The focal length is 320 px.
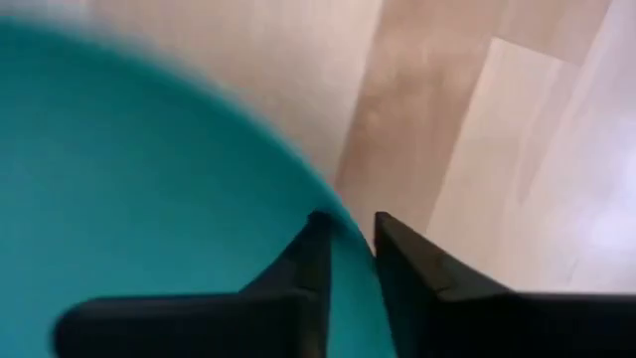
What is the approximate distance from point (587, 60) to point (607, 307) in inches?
5.78

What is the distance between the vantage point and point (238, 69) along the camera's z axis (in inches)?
4.37

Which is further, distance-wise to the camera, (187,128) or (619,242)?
(619,242)

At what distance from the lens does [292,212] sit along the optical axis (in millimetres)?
116

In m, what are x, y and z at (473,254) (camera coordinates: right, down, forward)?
(0.074, 0.035, 0.153)

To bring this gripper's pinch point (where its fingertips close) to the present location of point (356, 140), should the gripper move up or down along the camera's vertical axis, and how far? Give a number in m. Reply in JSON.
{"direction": "up", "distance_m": 0.034}

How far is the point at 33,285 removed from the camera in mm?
114

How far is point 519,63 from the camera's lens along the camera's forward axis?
13.1 cm

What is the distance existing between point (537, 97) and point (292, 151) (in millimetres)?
107

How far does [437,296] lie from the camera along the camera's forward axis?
58 millimetres

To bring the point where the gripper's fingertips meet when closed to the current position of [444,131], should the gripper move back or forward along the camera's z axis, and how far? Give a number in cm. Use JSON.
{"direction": "forward", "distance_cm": 2.4}

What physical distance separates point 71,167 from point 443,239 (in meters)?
0.147

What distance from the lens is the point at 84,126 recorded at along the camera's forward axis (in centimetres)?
10.0

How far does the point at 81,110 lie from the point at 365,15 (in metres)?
0.098

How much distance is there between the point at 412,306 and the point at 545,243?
0.129 metres

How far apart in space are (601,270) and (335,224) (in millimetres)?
162

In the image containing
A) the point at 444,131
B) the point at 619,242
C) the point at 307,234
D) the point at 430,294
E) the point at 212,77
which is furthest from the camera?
the point at 619,242

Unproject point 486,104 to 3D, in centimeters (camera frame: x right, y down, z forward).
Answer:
(7.0, -3.1, 13.3)

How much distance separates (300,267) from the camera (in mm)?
68

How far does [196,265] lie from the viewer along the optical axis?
121mm

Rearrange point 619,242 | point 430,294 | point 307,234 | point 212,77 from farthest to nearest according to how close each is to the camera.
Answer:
point 619,242 → point 212,77 → point 307,234 → point 430,294

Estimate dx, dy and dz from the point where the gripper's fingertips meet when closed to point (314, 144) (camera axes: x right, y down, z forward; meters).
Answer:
(-0.012, -0.032, 0.014)

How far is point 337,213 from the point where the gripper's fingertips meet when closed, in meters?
0.010

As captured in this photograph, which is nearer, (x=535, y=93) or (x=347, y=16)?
(x=347, y=16)

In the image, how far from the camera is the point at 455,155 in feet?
0.449

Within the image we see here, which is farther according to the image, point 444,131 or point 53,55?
point 444,131

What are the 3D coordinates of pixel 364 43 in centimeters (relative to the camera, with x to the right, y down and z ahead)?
(1.7, -5.0, 11.7)
